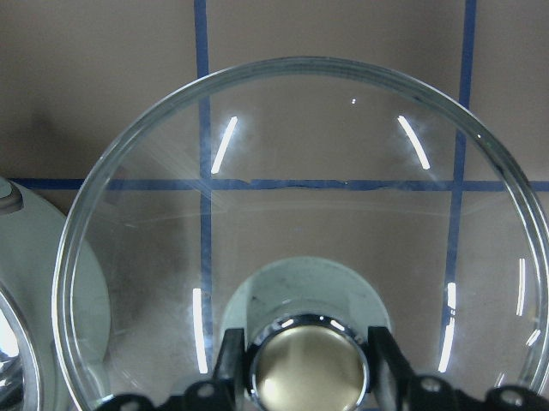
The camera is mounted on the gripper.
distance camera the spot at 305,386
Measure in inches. 5.3
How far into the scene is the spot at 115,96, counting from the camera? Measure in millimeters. 349
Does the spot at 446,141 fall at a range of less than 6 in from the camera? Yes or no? no
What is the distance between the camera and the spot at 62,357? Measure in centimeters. 19.3
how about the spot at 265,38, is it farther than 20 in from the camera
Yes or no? no
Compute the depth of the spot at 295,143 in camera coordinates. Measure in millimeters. 361
